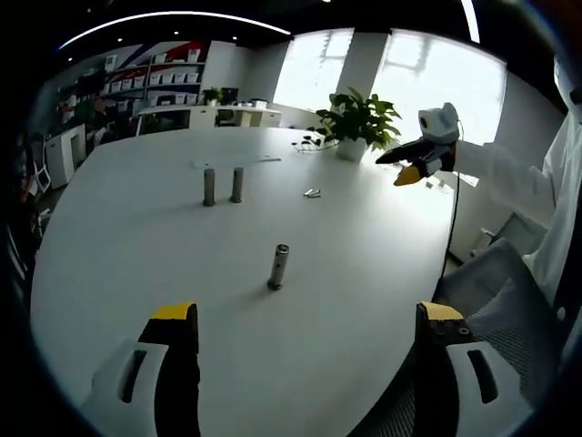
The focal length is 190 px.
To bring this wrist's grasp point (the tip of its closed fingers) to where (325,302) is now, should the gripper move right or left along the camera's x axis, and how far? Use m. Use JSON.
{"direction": "right", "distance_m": 0.024}

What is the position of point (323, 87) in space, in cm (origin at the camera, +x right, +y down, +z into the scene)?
(34.9, -233.9, 275.1)

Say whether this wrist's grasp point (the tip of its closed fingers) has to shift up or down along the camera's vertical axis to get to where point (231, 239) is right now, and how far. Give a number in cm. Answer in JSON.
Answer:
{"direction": "up", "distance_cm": 3.3}

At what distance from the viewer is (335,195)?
489 mm

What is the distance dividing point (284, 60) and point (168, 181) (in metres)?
4.45

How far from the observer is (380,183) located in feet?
2.30

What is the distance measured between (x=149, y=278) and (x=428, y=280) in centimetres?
44.6

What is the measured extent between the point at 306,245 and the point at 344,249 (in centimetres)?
6.7

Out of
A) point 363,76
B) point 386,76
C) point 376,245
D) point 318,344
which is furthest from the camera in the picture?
point 363,76

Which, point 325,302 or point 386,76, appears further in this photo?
point 386,76

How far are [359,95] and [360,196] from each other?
55.9 cm

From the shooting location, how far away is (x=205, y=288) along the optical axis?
0.20 metres

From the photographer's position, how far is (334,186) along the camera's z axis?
54.3cm

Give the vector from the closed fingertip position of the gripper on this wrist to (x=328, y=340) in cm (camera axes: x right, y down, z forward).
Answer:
(2.4, 7.1, 6.5)

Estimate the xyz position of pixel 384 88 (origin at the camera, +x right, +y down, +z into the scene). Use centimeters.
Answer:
(110.3, -181.9, 199.1)

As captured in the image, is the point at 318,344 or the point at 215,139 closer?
the point at 318,344

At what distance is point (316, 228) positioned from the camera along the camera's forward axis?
1.149ft

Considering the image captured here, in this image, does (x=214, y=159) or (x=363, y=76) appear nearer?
(x=214, y=159)

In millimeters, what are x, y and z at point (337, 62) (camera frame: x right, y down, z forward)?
(581, -2686, 2371)

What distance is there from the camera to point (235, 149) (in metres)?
0.62

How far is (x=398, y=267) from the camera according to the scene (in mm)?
311

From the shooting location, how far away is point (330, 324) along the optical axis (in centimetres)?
19.9

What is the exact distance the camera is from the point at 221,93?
2.43 m

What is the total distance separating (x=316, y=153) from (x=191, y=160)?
0.54 metres

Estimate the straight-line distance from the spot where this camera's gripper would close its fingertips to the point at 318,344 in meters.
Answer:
0.09

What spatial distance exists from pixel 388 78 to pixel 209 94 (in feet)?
8.91

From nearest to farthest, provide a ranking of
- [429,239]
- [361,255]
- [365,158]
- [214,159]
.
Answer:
1. [361,255]
2. [429,239]
3. [214,159]
4. [365,158]
